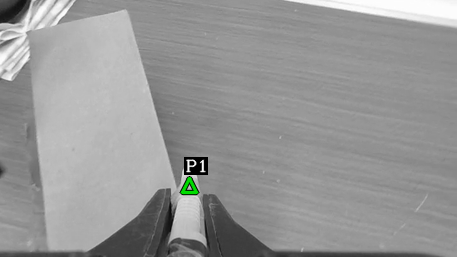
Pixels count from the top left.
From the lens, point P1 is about 14.1 centimeters away.
